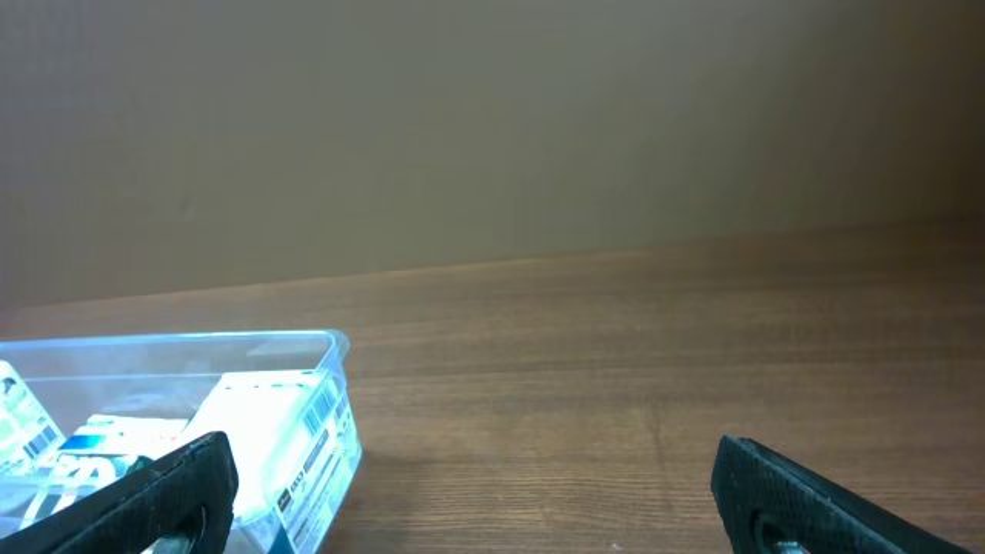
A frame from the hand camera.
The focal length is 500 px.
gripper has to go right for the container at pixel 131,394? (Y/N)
N.
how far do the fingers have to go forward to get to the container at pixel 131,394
23.0 cm.
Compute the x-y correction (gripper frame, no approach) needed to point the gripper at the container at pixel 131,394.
Left 27.3 cm, then down 16.8 cm.
